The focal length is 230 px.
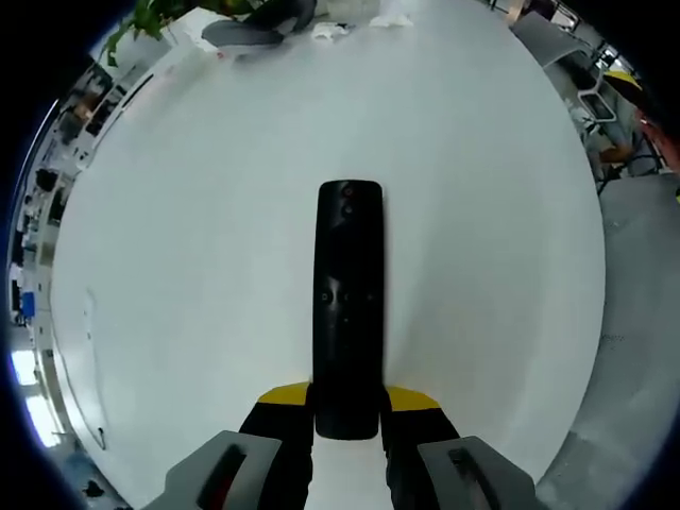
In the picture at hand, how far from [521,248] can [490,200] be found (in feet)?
0.138

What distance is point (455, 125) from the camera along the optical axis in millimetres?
142

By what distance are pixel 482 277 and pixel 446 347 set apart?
51mm

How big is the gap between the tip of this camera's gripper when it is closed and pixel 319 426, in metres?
0.044

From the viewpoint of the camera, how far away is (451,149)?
140mm

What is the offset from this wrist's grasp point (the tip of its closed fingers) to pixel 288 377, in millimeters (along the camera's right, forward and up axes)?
(-37, 3, -16)

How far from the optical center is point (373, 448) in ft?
0.389

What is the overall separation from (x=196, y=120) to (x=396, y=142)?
0.215 metres

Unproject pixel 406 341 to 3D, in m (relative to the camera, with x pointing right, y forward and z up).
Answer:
(0.033, 0.127, -0.041)

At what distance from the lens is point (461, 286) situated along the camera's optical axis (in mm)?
129

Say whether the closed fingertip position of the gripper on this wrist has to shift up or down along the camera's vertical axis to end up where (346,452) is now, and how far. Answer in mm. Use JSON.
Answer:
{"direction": "down", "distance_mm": 74}

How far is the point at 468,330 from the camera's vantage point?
125mm

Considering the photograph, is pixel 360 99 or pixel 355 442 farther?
pixel 360 99

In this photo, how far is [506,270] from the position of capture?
0.421ft

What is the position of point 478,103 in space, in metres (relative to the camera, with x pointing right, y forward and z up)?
(0.124, 0.145, 0.164)

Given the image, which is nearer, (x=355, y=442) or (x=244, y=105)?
(x=355, y=442)

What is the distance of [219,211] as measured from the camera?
0.142 m

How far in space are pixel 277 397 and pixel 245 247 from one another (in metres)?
0.097

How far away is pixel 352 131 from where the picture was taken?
0.473 ft

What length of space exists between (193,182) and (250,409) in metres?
0.187

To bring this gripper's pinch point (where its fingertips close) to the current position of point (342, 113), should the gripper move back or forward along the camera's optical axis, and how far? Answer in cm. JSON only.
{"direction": "forward", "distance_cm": 2.3}

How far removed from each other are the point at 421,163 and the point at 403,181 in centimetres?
2.2

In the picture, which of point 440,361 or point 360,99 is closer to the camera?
point 440,361

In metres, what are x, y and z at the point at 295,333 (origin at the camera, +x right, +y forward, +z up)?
(-0.034, 0.130, -0.037)

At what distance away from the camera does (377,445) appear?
0.119 metres
